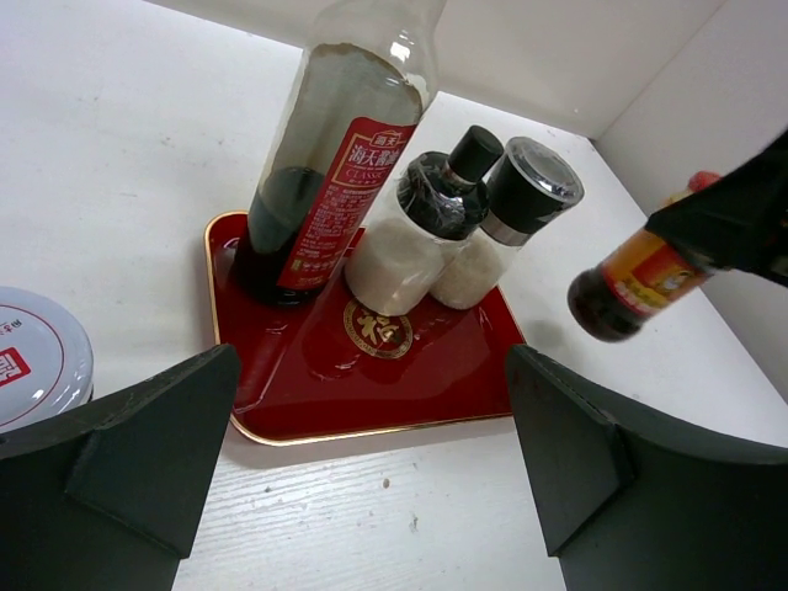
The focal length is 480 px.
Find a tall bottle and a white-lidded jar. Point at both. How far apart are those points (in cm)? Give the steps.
Tall bottle: at (365, 86), depth ≈ 20.5 cm
White-lidded jar: at (44, 345), depth ≈ 15.4 cm
Offset in the image plane ≈ 14.7 cm
Depth offset = 20.5 − 15.4 = 5.1 cm
Total distance = √(offset in the image plane² + depth offset²) = √(14.7² + 5.1²) = 15.6 cm
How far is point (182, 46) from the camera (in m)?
0.448
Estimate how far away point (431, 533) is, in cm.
27.8
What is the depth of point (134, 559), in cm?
9.0
